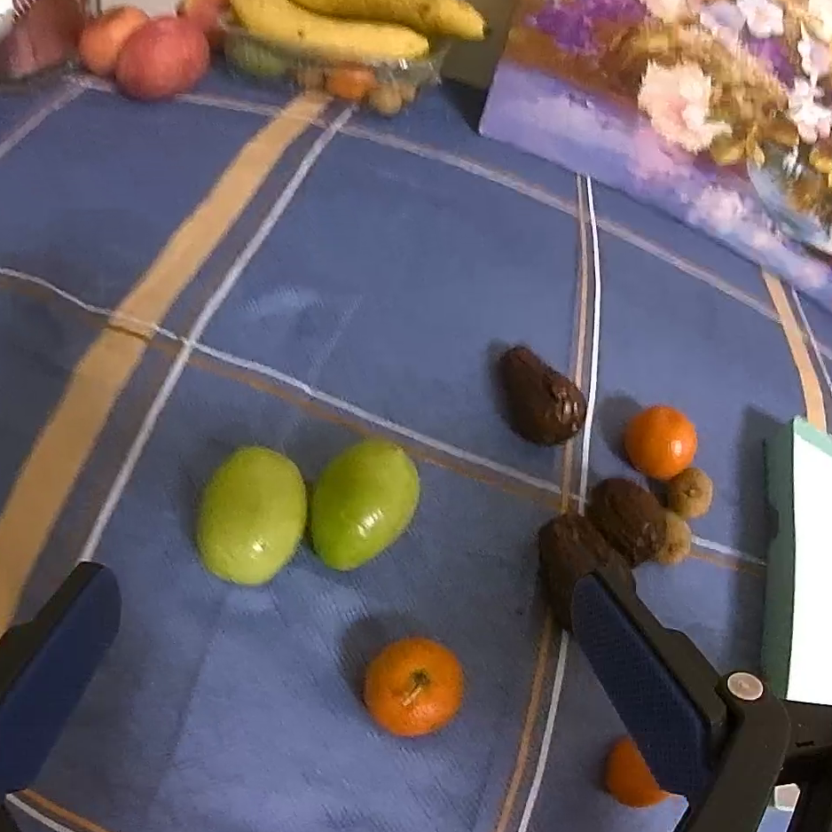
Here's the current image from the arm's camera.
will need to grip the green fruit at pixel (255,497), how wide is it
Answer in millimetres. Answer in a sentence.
To fit around the green fruit at pixel (255,497), the fingers should spread 38 mm.
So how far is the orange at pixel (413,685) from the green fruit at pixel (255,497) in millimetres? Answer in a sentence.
Between the orange at pixel (413,685) and the green fruit at pixel (255,497), the distance is 85 mm.
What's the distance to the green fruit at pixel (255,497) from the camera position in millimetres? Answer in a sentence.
Measured from the camera, the green fruit at pixel (255,497) is 187 mm away.
